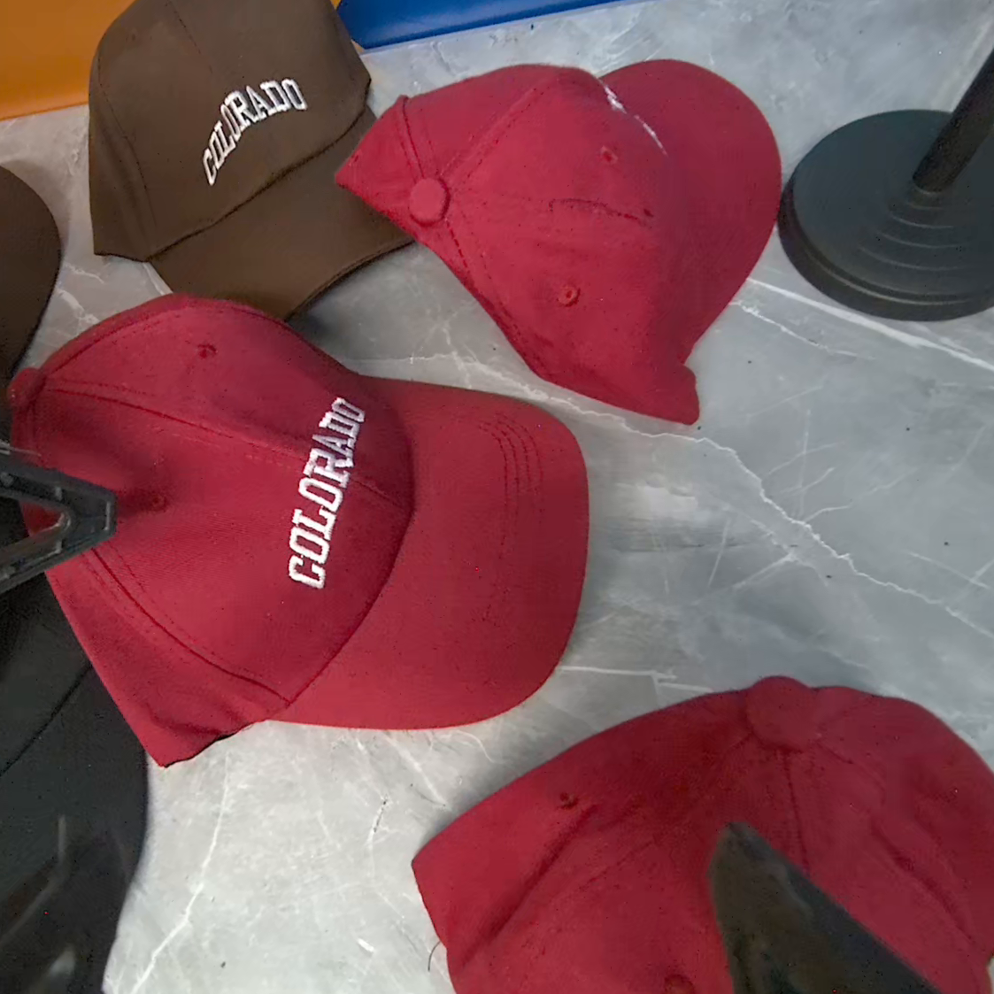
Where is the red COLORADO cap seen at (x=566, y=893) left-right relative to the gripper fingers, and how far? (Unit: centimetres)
4.2 right

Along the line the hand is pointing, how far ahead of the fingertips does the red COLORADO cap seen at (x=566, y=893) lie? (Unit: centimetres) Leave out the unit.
4.5

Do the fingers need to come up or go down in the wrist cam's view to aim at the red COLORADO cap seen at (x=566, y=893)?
down

